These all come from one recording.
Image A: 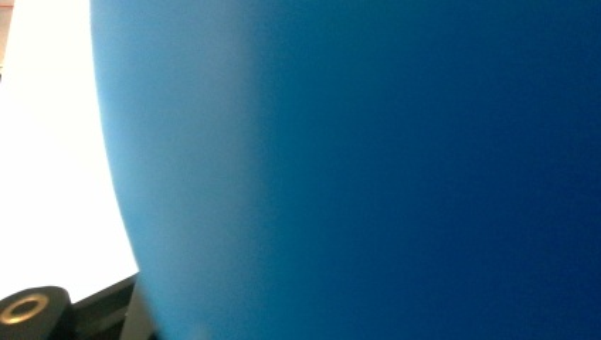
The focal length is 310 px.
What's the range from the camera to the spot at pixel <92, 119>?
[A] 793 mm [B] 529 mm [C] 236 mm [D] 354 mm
C
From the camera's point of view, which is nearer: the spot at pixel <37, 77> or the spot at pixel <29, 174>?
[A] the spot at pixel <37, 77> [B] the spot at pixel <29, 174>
B
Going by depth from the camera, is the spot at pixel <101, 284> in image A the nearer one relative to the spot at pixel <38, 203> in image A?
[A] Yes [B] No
A
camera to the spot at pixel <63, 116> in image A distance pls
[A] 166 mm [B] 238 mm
B
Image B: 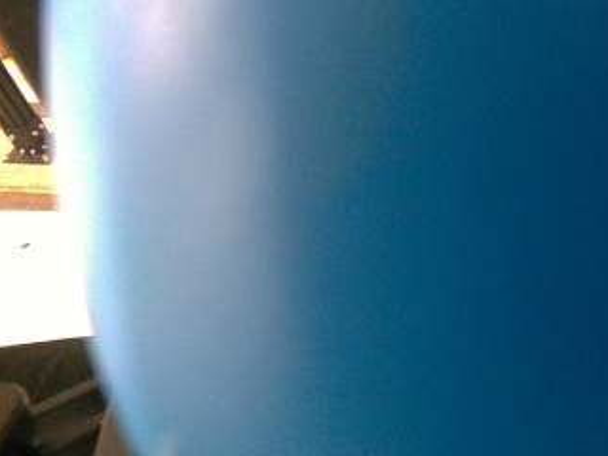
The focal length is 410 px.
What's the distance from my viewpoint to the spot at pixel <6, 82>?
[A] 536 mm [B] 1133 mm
B
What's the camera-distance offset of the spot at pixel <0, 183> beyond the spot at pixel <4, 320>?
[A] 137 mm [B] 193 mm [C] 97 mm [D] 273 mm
D
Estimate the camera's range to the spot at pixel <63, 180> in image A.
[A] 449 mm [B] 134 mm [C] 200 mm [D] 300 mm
C
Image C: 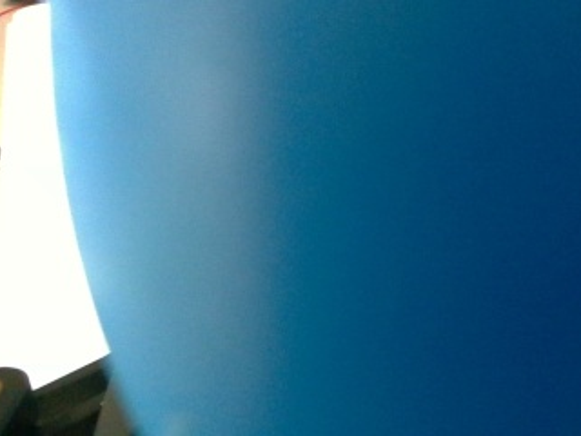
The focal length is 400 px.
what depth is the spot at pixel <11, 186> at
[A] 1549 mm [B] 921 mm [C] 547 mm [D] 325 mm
D
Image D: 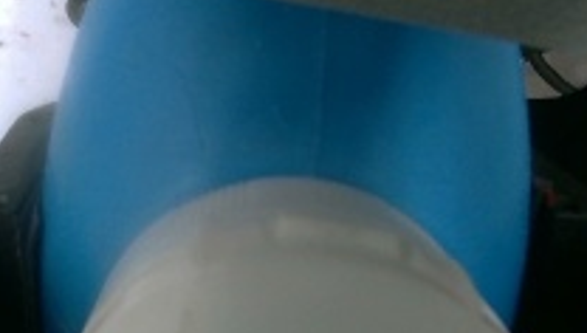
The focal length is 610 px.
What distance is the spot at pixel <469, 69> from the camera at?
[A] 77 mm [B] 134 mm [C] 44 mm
A
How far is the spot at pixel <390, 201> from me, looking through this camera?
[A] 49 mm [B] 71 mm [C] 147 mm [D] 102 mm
B
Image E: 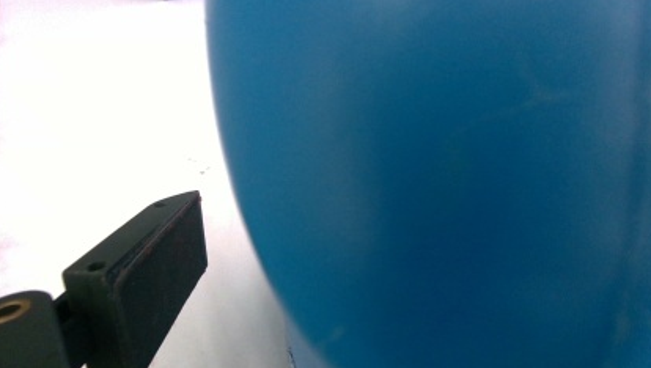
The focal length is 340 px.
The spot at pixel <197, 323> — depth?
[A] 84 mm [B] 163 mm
B
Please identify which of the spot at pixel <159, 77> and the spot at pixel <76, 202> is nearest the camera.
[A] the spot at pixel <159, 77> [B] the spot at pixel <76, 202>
B
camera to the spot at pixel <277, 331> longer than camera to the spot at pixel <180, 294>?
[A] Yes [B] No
A
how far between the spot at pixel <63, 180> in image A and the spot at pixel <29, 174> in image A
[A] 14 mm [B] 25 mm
B
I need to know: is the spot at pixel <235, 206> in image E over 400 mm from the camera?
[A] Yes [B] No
B
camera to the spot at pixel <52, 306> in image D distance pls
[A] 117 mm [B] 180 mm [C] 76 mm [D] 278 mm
C
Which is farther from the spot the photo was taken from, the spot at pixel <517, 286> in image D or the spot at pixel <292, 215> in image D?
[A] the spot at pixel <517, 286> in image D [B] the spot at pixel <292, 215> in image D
A
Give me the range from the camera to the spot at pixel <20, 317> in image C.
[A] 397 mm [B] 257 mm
B
